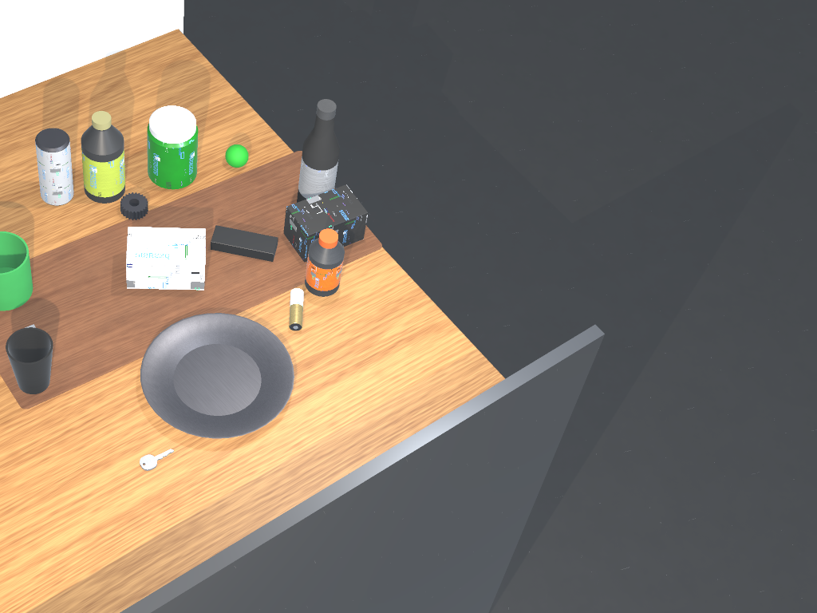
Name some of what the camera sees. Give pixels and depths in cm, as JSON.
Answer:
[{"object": "jar", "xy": [172, 147], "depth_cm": 225.7}, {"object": "key", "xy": [152, 460], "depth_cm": 201.6}]

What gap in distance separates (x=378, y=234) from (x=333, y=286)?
1023 mm

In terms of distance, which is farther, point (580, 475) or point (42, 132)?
point (580, 475)

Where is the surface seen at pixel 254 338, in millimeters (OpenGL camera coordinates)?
(-239, -50, -2162)

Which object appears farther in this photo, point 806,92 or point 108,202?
point 806,92

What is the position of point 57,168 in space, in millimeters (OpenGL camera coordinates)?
(-557, 219, -2212)

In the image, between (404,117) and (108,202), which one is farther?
(404,117)

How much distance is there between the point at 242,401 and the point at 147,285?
260mm

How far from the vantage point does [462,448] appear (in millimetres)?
1900

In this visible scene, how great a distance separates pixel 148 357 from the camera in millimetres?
2106

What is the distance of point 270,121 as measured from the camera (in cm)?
342.2

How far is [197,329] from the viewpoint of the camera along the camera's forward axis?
2157mm

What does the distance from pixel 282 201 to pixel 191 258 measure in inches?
9.64

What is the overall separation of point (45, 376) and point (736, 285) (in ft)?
5.999

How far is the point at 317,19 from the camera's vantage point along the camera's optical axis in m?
3.675

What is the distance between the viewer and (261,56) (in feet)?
11.679

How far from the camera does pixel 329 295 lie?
7.377 feet

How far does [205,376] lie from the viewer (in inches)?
83.32
